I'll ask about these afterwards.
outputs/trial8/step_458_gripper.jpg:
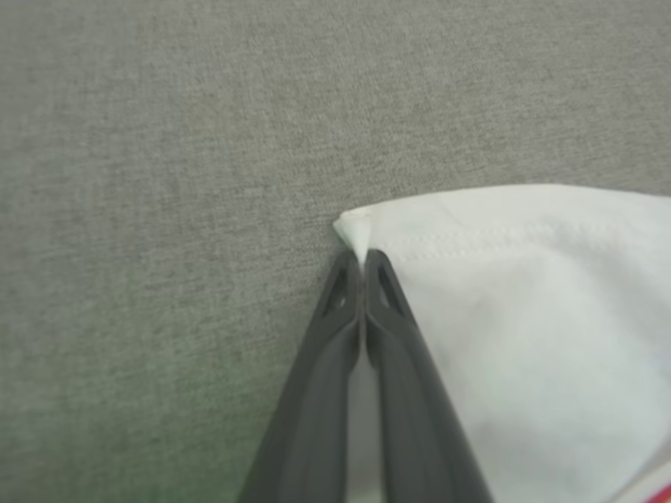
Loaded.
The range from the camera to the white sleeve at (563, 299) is 0.094 m.
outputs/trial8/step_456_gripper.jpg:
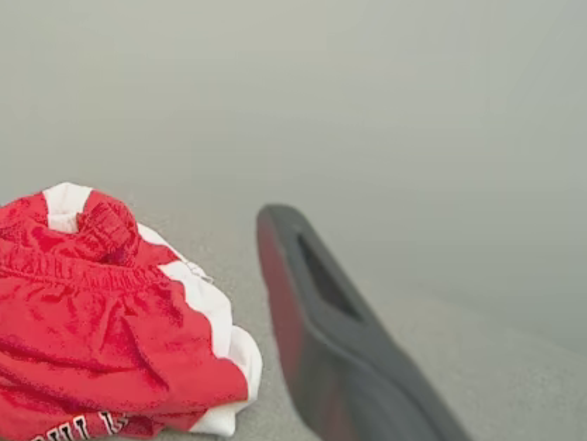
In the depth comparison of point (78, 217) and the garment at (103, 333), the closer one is the garment at (103, 333).
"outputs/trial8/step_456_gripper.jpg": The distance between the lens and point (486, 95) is 0.759 m.
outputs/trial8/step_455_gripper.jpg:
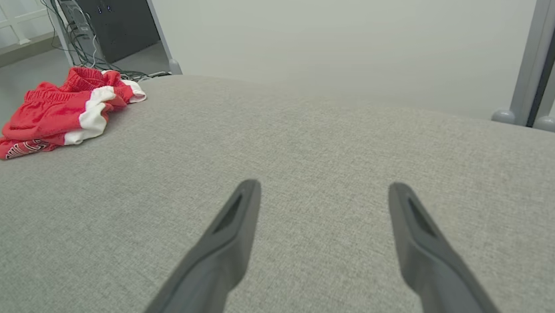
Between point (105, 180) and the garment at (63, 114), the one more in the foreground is point (105, 180).
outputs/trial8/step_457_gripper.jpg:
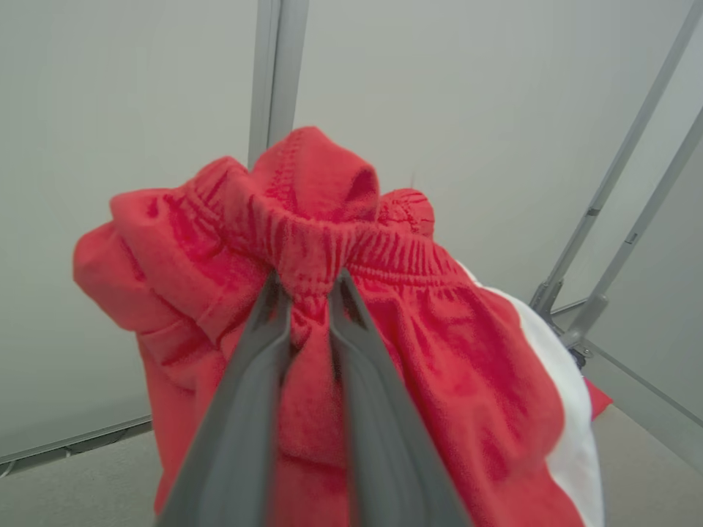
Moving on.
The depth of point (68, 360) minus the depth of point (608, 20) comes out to -0.179 m.
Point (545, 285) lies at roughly 1.164 m from the camera.
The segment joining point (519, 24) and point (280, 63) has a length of 0.438 m.
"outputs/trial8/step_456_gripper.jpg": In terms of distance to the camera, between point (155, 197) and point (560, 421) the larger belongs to point (155, 197).
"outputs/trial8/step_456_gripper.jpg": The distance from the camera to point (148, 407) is 0.321 m.
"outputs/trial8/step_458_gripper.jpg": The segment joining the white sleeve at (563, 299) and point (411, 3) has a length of 0.107 m.
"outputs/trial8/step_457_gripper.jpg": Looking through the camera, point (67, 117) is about 0.381 m away.
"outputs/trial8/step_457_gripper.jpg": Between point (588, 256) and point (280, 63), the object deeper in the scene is point (588, 256).
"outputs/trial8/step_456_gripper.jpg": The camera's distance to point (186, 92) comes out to 0.835 m.
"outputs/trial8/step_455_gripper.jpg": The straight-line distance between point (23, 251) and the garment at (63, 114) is 0.199 m.
